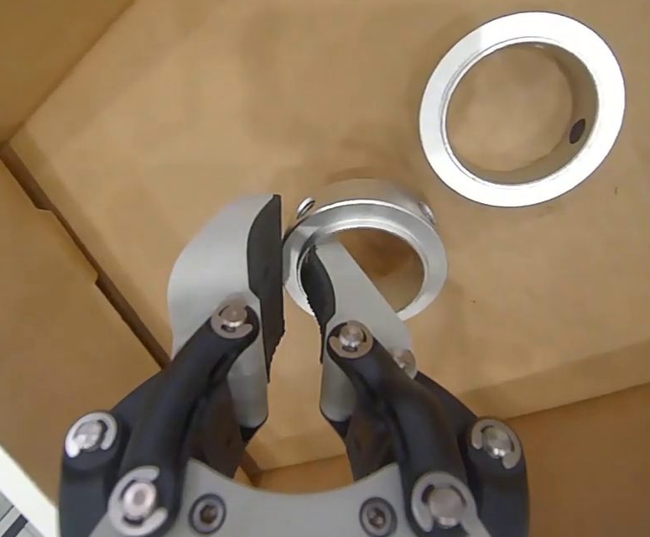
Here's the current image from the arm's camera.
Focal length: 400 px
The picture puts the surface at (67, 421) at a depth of 153 mm.
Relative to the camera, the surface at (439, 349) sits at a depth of 154 mm.
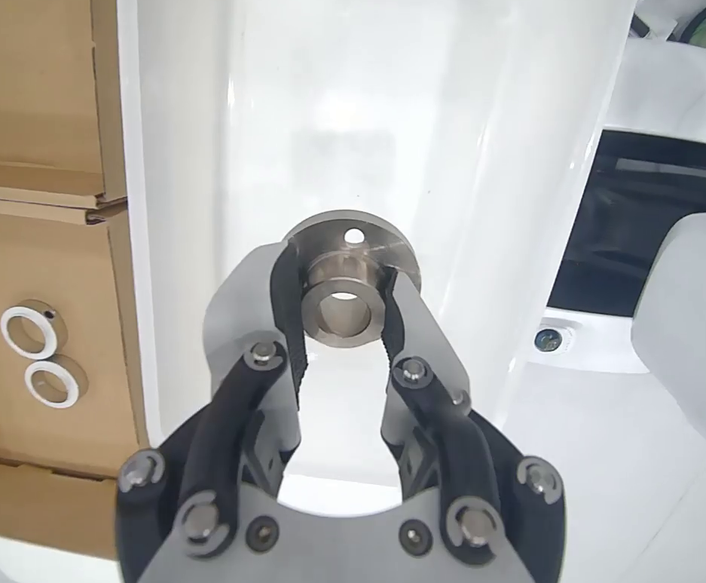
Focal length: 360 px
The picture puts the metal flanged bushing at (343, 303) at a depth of 131 mm.
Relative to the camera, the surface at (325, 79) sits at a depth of 221 mm.
